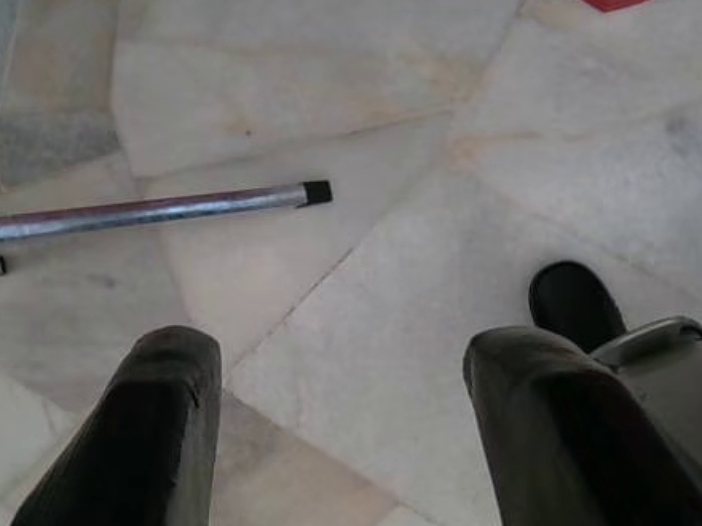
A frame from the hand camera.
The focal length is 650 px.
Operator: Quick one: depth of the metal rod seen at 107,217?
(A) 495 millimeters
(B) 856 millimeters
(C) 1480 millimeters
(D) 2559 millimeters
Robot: A
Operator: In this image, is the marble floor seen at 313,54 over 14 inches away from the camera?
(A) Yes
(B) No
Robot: A
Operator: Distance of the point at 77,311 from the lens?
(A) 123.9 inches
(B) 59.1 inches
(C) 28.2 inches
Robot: C
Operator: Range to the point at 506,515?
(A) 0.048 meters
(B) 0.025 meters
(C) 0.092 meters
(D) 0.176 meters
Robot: C
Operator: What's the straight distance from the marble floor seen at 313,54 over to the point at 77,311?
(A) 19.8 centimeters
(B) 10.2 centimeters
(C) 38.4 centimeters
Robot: C
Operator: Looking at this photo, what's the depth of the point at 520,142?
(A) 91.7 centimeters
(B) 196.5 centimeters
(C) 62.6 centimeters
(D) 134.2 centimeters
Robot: C
